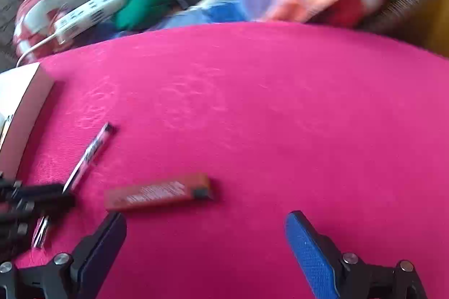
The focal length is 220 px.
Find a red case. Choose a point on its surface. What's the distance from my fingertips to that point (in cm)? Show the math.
Where the fingertips would meet: at (207, 211), depth: about 12.9 cm
Red case: at (158, 192), depth: about 14.8 cm
Forward = object depth - fingertip depth = 14.8 - 12.9 = 1.9 cm
Right of the fingertips: about -3.3 cm
Down from the fingertips: about -0.8 cm
Distance = sqrt(forward^2 + right^2 + down^2) = sqrt(1.9^2 + (-3.3)^2 + (-0.8)^2) = 3.9 cm
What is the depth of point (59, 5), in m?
0.292
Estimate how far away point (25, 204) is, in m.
0.128
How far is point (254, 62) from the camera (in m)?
0.187
